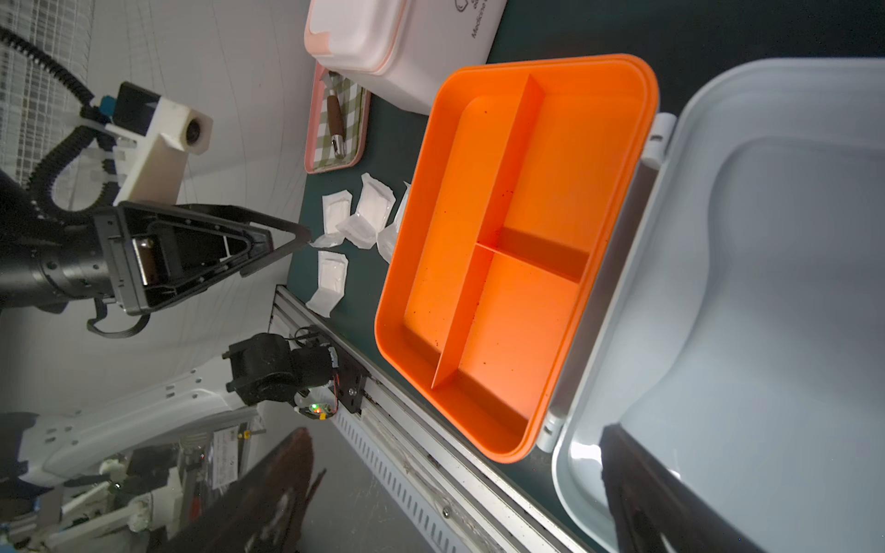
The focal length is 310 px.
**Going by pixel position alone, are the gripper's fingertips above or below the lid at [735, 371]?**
Below

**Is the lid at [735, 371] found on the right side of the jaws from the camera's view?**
Yes

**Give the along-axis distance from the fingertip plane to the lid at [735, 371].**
5.0 cm

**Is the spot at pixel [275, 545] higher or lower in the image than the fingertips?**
Lower

